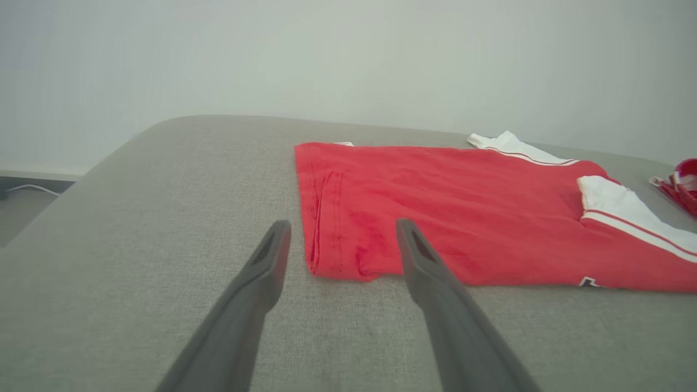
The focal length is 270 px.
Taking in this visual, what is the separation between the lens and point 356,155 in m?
0.326

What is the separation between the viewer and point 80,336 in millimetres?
158

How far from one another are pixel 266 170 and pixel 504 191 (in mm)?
272

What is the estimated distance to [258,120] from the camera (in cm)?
41.0

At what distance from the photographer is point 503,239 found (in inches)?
9.22

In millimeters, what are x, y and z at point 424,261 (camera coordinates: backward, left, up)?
(-82, -23, -17)

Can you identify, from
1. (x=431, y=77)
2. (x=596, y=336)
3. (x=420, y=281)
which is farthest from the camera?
(x=431, y=77)

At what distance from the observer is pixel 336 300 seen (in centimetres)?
19.2

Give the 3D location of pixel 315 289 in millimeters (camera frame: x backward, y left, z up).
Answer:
(-196, 25, -61)

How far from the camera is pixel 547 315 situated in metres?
0.199

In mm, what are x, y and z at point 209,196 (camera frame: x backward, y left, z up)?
(-259, 138, 11)

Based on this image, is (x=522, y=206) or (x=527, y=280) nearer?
(x=527, y=280)

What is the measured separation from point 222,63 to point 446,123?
522mm

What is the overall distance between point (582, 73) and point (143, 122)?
3.382ft

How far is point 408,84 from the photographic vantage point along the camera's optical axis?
58.0 centimetres

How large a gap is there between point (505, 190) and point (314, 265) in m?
0.241

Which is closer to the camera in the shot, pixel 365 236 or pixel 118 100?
pixel 365 236

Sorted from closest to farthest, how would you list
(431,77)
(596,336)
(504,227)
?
(596,336) < (504,227) < (431,77)

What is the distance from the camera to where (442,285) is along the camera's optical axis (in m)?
0.073

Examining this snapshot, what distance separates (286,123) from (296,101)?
0.764 feet

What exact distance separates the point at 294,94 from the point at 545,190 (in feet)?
1.695

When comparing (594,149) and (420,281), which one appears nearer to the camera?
(420,281)

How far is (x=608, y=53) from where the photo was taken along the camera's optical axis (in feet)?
1.725
